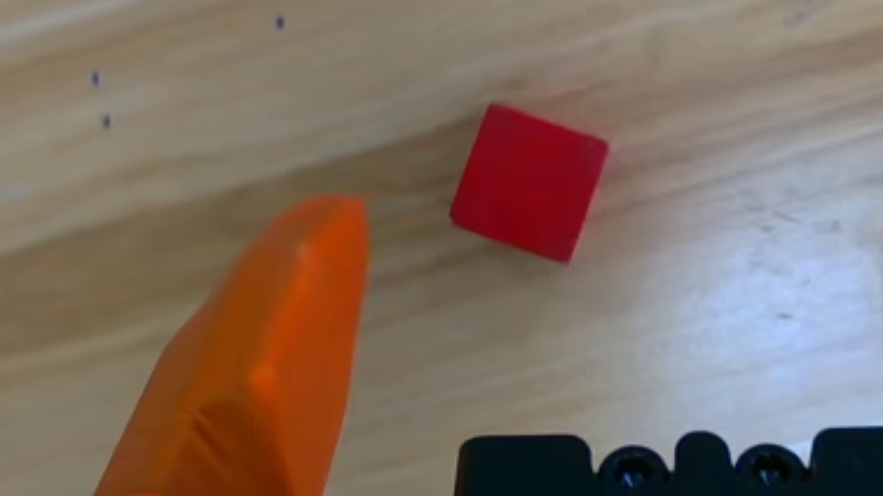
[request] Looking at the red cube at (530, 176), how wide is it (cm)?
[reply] I'd put it at 4.0 centimeters.
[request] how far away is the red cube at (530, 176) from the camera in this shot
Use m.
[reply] The camera is 0.293 meters from the red cube at (530, 176).
